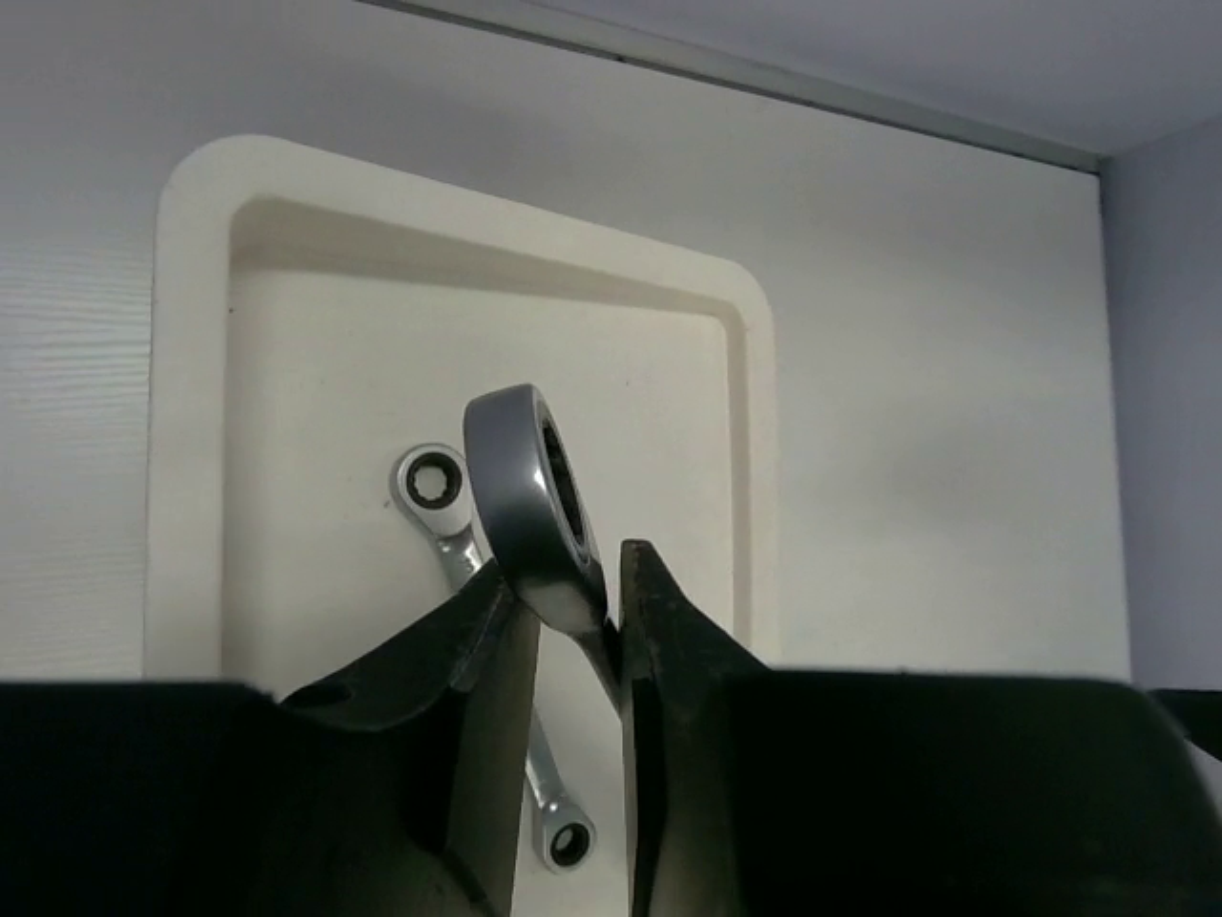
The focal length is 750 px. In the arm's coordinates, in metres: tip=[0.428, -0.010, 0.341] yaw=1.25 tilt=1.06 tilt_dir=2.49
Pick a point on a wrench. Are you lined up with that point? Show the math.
Wrench: pixel (541, 507)
Spot straight below the gripper: (446, 549)
Offset right in the picture ≈ -0.027 m, after correcting for the viewing angle (in raw pixels, the point is right of the landing spot)
Offset up in the picture ≈ 0.008 m
Picture right, in the arm's axes = (cos(yaw), sin(yaw)) = (cos(1.25), sin(1.25)) = (0.315, 0.949)
Picture up, in the arm's axes = (-sin(yaw), cos(yaw)) = (-0.949, 0.315)
Move = offset right · picture right + offset up · picture up = -0.027 · (0.315, 0.949) + 0.008 · (-0.949, 0.315) = (-0.016, -0.023) m
Goal = tip + move = (0.428, -0.010) + (-0.016, -0.023) = (0.412, -0.033) m
Distance to move = √((-0.016)² + (-0.023)²) = 0.028 m
Lined up (within 0.02 m)? 0.028 ≥ 0.02, so no
